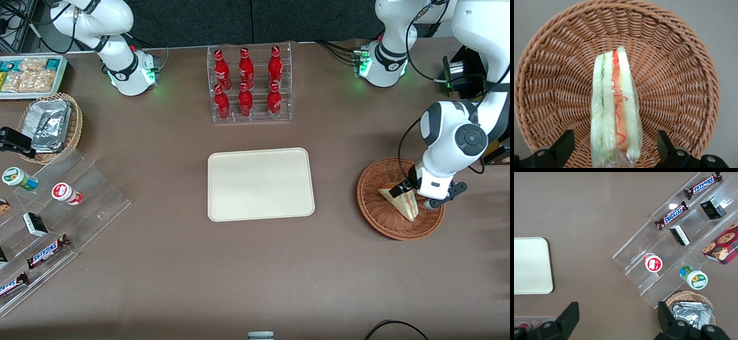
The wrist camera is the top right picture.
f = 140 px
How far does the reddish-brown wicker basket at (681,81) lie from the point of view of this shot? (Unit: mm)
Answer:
232 mm
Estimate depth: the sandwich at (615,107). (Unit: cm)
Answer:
15.4 cm
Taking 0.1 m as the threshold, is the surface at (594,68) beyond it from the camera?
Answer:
Yes
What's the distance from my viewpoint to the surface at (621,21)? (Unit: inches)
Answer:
8.0 in
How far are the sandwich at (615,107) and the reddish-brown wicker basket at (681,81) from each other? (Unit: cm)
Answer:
13.3 cm
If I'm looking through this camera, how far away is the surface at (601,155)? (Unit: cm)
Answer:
13.0 cm
